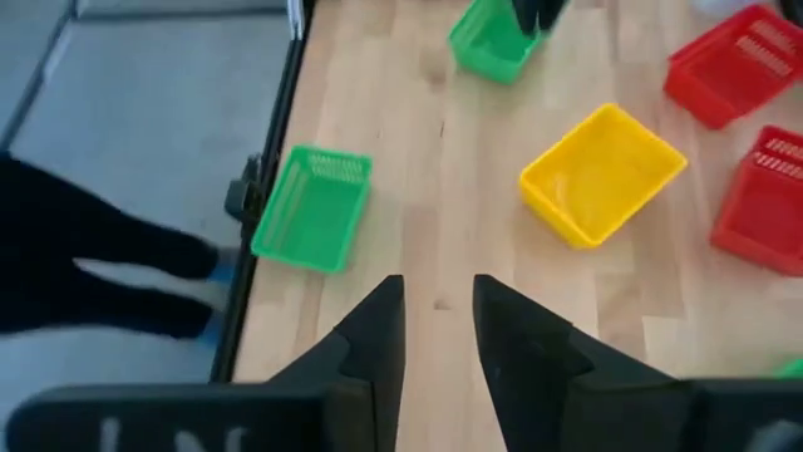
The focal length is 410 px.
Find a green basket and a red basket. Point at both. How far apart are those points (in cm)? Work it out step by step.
Green basket: at (314, 212), depth ≈ 56.2 cm
Red basket: at (737, 67), depth ≈ 56.4 cm
Offset across the image ≈ 62.7 cm
Depth offset = 56.4 - 56.2 = 0.2 cm
Distance = sqrt(offset across the image^2 + depth offset^2) = sqrt(62.7^2 + 0.2^2) = 62.7 cm
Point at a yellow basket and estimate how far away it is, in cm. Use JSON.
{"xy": [595, 177], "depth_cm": 52.3}
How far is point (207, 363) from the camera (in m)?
1.346
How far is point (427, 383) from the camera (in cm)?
46.4
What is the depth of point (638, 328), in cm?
45.9
